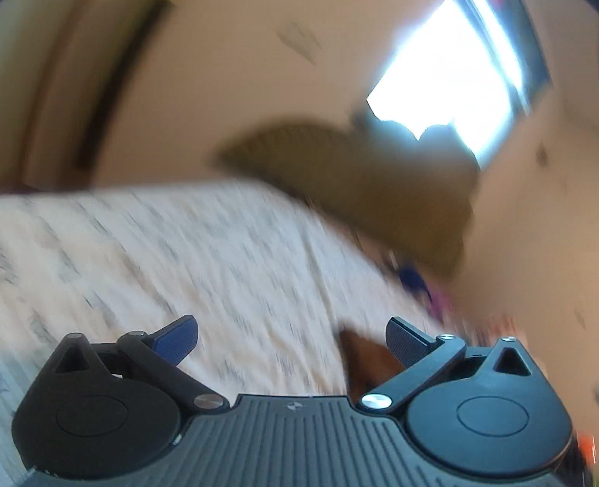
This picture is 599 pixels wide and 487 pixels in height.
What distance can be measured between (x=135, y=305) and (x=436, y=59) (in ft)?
4.91

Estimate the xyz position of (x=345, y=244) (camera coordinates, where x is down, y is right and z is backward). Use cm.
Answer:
(0.3, 12.6, -78.2)

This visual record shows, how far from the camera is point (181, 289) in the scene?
11.94 inches

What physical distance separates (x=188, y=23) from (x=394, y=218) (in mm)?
1308

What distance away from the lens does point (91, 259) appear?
0.23 m

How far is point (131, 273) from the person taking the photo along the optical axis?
264mm

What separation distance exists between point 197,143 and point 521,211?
2568 mm

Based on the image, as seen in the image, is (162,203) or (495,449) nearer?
(495,449)

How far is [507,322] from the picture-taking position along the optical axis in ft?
3.66

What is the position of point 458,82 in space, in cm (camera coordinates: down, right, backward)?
(-85.4, 84.5, -116.4)

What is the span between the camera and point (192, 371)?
0.768 feet

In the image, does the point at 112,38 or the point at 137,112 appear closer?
the point at 112,38

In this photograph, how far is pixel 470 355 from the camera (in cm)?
8.1

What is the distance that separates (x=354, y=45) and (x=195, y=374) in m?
1.16

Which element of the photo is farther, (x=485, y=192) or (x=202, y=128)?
(x=485, y=192)

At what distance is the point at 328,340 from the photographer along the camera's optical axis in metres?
0.41

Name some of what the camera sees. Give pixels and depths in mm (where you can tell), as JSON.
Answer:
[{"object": "bright window", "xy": [451, 71]}, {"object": "brown garment", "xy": [364, 358], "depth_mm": 434}, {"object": "sheet", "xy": [182, 262], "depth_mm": 334}]

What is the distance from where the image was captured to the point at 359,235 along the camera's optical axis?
4.365 ft
